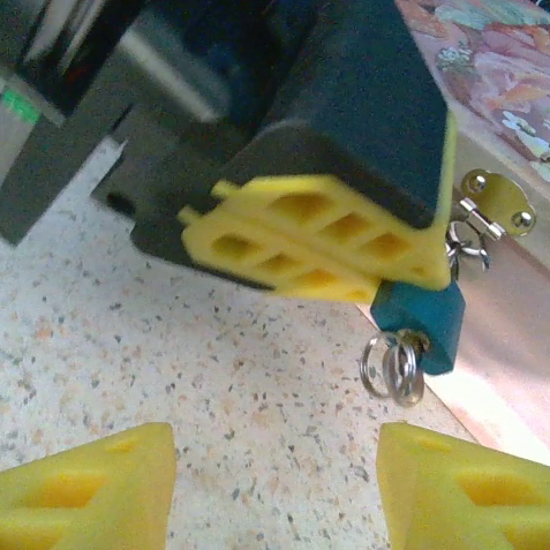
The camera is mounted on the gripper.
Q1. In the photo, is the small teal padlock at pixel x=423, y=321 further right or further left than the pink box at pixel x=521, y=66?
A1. left

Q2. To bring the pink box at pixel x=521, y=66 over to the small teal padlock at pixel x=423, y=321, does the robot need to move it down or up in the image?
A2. down

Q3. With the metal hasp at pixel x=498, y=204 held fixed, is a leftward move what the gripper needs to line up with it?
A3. Nope.

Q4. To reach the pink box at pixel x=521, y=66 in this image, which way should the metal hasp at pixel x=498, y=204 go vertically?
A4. up

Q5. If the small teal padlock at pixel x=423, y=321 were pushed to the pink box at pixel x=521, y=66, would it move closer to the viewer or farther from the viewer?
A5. farther

